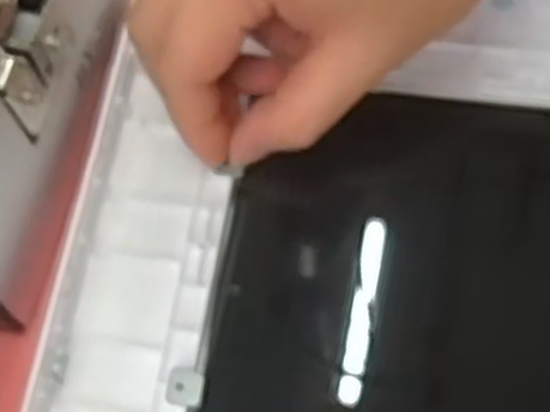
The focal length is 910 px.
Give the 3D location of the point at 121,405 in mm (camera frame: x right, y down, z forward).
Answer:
(-45, 59, 271)

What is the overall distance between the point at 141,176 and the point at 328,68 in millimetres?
75

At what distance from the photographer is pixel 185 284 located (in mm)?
283

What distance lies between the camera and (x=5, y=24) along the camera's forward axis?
24.5cm

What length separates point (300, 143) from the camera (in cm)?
27.5

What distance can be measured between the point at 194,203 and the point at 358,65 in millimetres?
71

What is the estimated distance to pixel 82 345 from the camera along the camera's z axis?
0.278 meters

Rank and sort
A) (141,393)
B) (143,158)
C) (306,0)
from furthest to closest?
(143,158) → (141,393) → (306,0)

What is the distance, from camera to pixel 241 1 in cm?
24.2

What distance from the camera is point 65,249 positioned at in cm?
28.0

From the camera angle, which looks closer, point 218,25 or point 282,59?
point 218,25

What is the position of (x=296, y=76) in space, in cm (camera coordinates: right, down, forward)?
(0.6, -3.9, 27.0)

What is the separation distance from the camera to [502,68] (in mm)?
304

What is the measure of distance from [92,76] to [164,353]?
0.302 ft

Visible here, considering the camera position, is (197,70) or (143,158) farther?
(143,158)

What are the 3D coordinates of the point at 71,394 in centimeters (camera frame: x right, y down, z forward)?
(-6.1, 5.6, 27.3)

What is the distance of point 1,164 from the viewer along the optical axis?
250mm

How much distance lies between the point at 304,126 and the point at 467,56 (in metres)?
0.072

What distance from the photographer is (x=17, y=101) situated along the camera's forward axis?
0.820 ft

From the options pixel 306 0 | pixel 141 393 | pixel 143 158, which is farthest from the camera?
pixel 143 158

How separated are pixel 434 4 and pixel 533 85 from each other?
6.8 cm

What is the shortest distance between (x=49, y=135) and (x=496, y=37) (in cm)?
15.3

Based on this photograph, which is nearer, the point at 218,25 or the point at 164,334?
the point at 218,25
